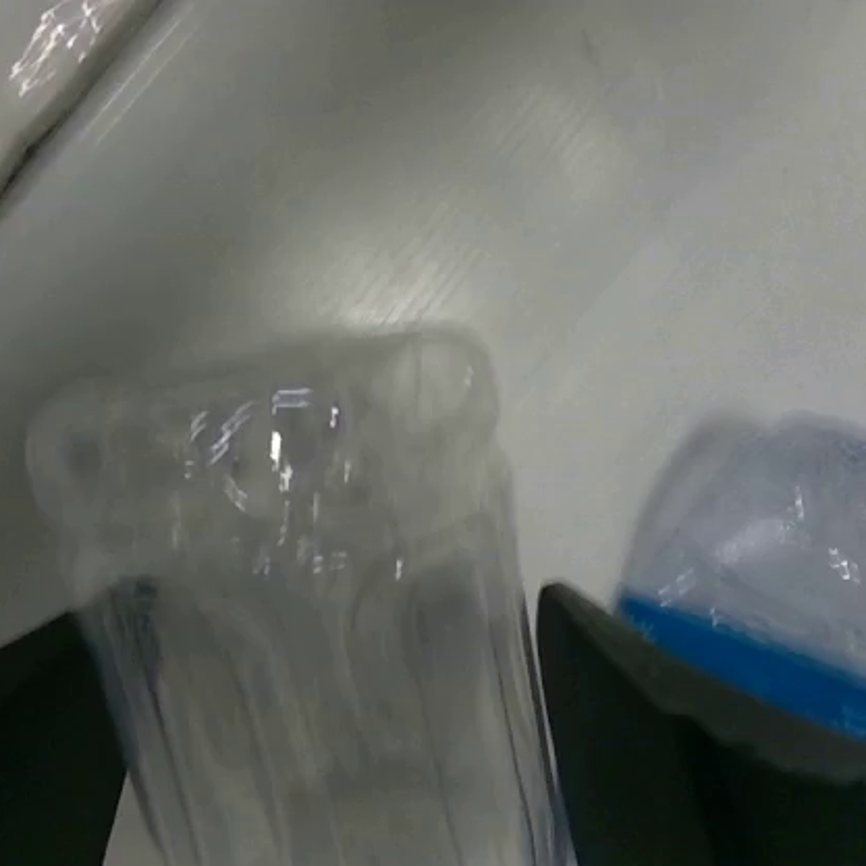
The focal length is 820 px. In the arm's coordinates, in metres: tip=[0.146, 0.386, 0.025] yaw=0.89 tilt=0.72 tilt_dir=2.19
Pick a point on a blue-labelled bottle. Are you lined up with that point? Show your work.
Blue-labelled bottle: pixel (844, 605)
Spot straight below the gripper: (331, 579)
Offset right in the picture ≈ 0.087 m
Offset up in the picture ≈ -0.001 m
Picture right, in the arm's axes = (cos(yaw), sin(yaw)) = (cos(0.89), sin(0.89)) = (0.629, 0.777)
Picture up, in the arm's axes = (-sin(yaw), cos(yaw)) = (-0.777, 0.629)
Move = offset right × picture right + offset up × picture up = 0.087 × (0.629, 0.777) + (-0.001) × (-0.777, 0.629) = (0.055, 0.067) m
Target = tip + move = (0.146, 0.386) + (0.055, 0.067) = (0.201, 0.453) m
Distance to move = √(0.055² + 0.067²) = 0.087 m
Lined up (within 0.02 m)? 0.087 ≥ 0.02, so no
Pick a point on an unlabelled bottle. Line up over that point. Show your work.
Unlabelled bottle: pixel (314, 707)
Spot straight below the gripper: (331, 579)
Offset right in the picture ≈ -0.004 m
Offset up in the picture ≈ -0.027 m
Picture right, in the arm's axes = (cos(yaw), sin(yaw)) = (cos(0.89), sin(0.89)) = (0.629, 0.777)
Picture up, in the arm's axes = (-sin(yaw), cos(yaw)) = (-0.777, 0.629)
Move = offset right × picture right + offset up × picture up = -0.004 × (0.629, 0.777) + (-0.027) × (-0.777, 0.629) = (0.018, -0.020) m
Target = tip + move = (0.146, 0.386) + (0.018, -0.020) = (0.164, 0.366) m
Distance to move = √(0.018² + (-0.020)²) = 0.027 m
Already lined up (within 0.02 m)? 0.027 ≥ 0.02, so no
